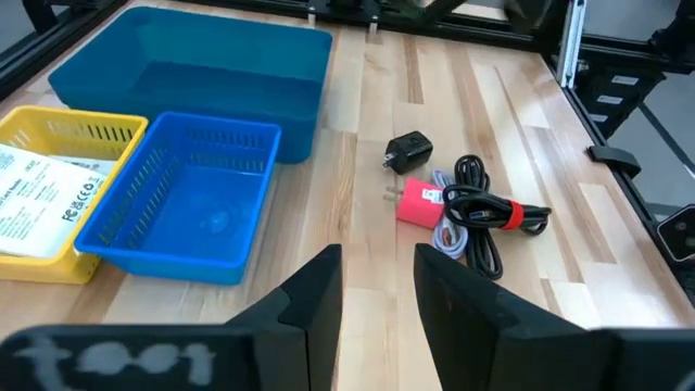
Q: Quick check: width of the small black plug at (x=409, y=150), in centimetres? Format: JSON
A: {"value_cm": 5.6}
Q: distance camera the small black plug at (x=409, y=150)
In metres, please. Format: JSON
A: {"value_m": 0.368}
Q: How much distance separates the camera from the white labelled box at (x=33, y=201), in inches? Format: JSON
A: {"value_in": 9.9}
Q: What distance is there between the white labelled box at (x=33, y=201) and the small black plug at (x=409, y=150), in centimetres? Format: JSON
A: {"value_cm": 31.9}
